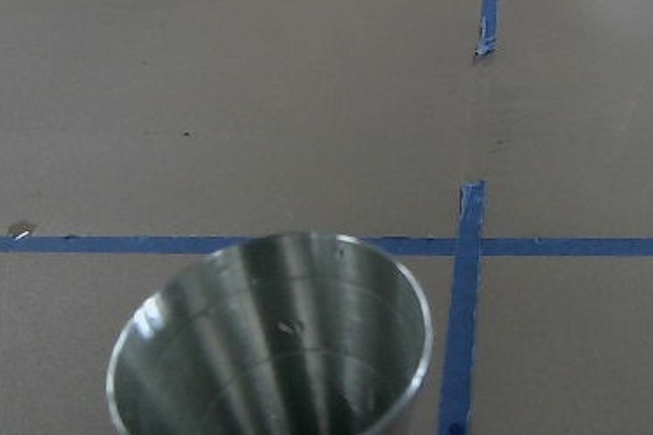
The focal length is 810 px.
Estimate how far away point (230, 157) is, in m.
0.379
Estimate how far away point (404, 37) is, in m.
0.472
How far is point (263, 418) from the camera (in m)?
0.147
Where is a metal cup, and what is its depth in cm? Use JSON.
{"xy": [267, 374], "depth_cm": 14.7}
